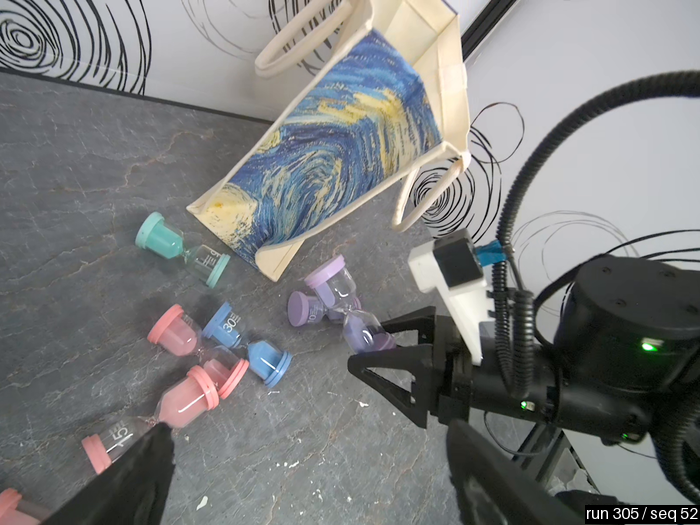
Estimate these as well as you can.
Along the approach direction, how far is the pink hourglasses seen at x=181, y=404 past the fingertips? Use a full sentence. To be level with the pink hourglasses seen at x=181, y=404, the gripper must still advance 128 mm.
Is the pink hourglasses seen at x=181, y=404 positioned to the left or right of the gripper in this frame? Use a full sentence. To line up with the pink hourglasses seen at x=181, y=404, the gripper must shift left.
